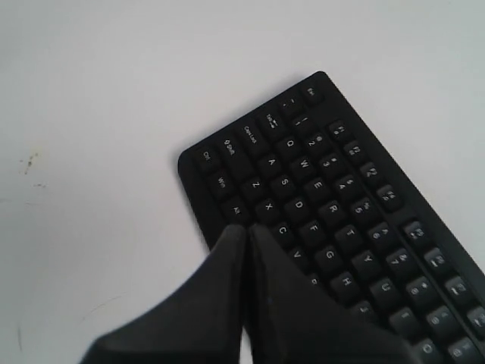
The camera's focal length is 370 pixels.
(1) For the keyboard at [341, 205], what's the left/right correction for the gripper (inches)?
Solution: right by 2.7 in
(2) How far forward along the gripper's pointing direction does the keyboard at [341, 205] sit relative to the gripper's fingertips (inches)?
Solution: approximately 5.2 in
